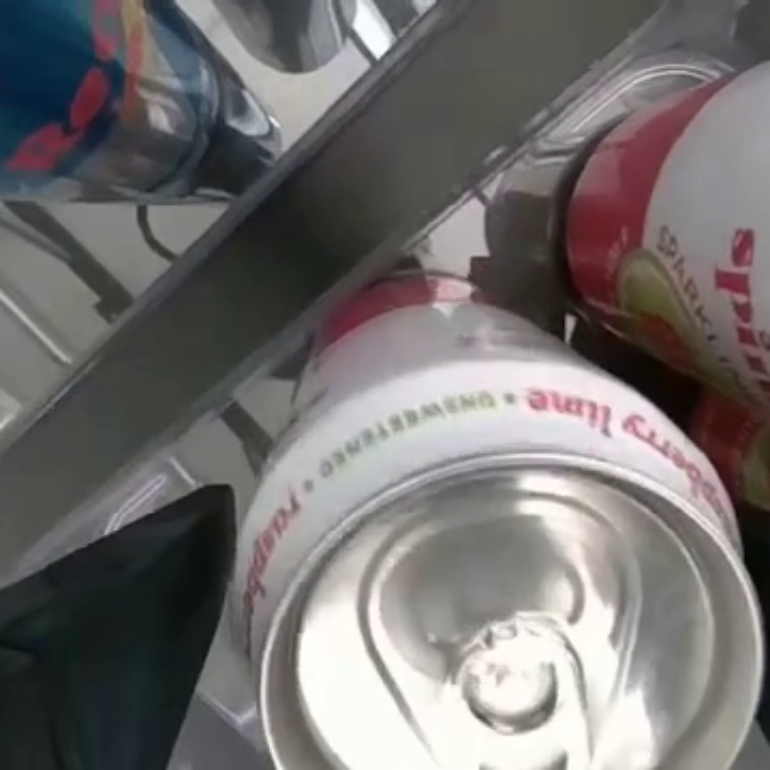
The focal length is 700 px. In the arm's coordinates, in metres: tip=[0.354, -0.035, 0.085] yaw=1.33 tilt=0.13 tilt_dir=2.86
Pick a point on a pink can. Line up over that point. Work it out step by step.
Pink can: pixel (499, 578)
Going straight down, the gripper lands at: (462, 507)
Offset right in the image ~ 0.001 m
Offset up in the image ~ 0.004 m
Image right, in the arm's axes = (cos(yaw), sin(yaw)) = (cos(1.33), sin(1.33)) = (0.238, 0.971)
Image up, in the arm's axes = (-sin(yaw), cos(yaw)) = (-0.971, 0.238)
Move = offset right * image right + offset up * image up = 0.001 * (0.238, 0.971) + 0.004 * (-0.971, 0.238) = (-0.004, 0.002) m
New position = tip + move = (0.354, -0.035) + (-0.004, 0.002) = (0.350, -0.033) m
Length of the move = sqrt((-0.004)**2 + 0.002**2) = 0.004 m
Lined up already (within 0.02 m)? 0.004 < 0.02, so yes
